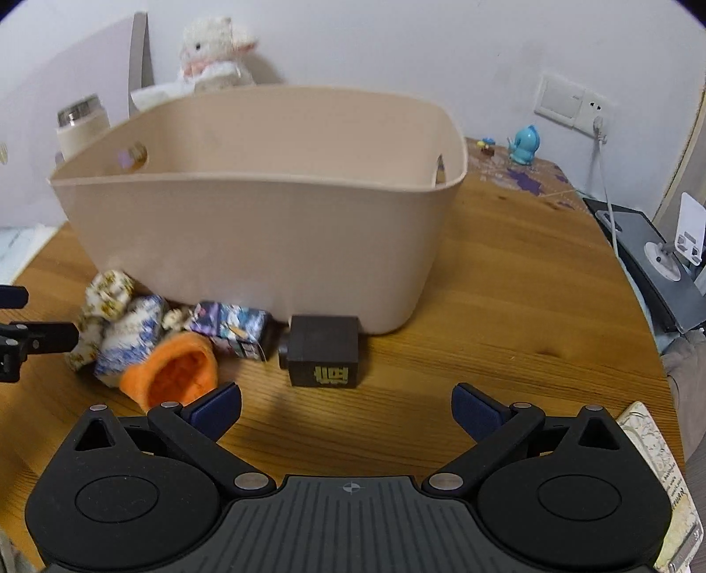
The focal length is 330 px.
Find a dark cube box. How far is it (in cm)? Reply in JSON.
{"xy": [324, 351], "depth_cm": 17.8}
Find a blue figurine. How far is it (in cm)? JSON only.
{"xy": [522, 146], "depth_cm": 44.2}
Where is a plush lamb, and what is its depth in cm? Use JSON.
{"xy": [212, 52], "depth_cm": 37.8}
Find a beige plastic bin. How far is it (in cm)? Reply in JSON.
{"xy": [247, 229], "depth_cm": 15.3}
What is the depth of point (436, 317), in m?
0.238
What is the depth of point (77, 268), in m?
0.256
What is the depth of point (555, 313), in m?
0.248
